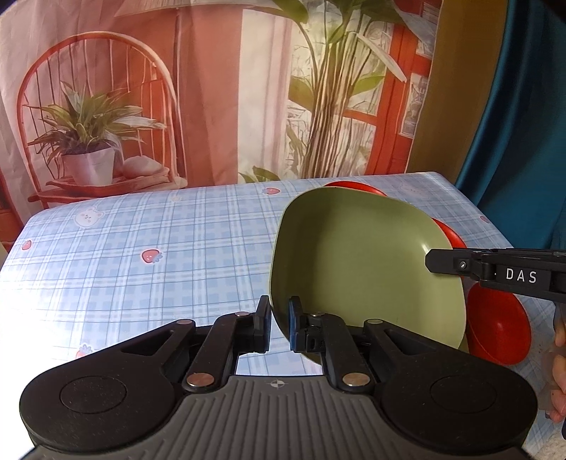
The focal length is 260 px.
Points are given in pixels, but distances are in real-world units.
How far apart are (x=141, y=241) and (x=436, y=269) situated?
0.337 m

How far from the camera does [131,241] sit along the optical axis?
0.322m

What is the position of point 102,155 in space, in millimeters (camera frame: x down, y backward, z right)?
(-162, -424, -344)

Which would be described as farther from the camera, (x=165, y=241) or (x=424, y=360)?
(x=165, y=241)

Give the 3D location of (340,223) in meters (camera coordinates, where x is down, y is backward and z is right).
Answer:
(-0.010, -0.198, 0.048)

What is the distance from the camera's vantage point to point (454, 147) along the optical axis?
55.1cm

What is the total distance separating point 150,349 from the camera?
74 millimetres

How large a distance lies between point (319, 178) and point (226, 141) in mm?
187

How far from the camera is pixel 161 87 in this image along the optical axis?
0.369 meters

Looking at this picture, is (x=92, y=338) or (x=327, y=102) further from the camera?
(x=327, y=102)

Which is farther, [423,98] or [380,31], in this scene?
[423,98]

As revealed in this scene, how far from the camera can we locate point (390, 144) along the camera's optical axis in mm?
496

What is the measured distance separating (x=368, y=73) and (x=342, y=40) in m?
0.079

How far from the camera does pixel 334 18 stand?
12.58 inches

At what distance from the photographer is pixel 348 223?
0.199 metres

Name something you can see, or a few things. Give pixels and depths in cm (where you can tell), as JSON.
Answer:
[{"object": "table", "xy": [142, 248], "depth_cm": 31.5}, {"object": "blue curtain", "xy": [524, 124]}, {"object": "green square plate", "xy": [364, 262]}]

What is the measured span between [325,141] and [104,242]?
1.416 feet

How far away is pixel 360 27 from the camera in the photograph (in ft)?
1.078
